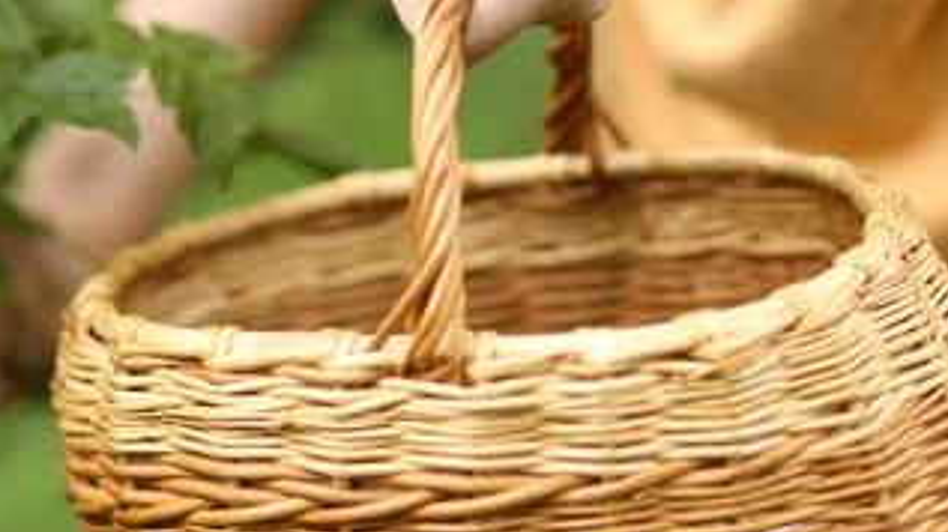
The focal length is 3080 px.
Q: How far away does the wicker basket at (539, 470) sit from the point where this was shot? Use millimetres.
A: 1027 mm
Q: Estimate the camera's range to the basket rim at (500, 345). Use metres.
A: 1.033 m
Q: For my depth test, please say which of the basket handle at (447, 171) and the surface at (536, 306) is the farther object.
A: the surface at (536, 306)
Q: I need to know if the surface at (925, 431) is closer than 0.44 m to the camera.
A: no
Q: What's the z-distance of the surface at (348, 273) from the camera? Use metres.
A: 1.349 m
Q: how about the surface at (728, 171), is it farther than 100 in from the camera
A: no
